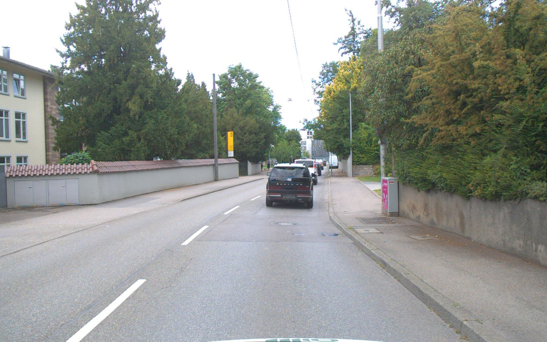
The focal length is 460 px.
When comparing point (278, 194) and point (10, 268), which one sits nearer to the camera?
point (10, 268)

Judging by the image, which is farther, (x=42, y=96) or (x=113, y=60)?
(x=42, y=96)

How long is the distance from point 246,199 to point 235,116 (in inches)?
1554

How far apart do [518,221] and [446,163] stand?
2.66m

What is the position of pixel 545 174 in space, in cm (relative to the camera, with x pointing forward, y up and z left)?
(686, -9, -398)

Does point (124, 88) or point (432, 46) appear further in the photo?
point (124, 88)

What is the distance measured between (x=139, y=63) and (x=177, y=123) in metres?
4.23

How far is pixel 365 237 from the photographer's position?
32.1 ft

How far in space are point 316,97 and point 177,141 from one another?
2718 centimetres

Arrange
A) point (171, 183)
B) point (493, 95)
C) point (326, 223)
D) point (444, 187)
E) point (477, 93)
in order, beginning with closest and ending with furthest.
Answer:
point (493, 95) < point (477, 93) < point (444, 187) < point (326, 223) < point (171, 183)

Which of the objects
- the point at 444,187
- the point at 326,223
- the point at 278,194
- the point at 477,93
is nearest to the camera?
the point at 477,93

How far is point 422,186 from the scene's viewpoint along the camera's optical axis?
36.5 feet

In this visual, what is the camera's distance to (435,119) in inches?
385

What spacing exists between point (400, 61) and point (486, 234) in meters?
4.31

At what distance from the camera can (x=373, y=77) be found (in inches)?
491

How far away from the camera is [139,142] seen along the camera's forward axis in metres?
29.0

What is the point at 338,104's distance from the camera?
157 feet

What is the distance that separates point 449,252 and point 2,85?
1282 inches

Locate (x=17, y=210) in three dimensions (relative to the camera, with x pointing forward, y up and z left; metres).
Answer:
(19.08, -1.66, 10.80)

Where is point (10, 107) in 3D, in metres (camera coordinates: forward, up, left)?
(31.91, 4.01, 18.58)

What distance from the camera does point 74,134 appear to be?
30531 mm

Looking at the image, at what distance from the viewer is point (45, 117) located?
36137mm

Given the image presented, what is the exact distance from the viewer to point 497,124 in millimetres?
7830
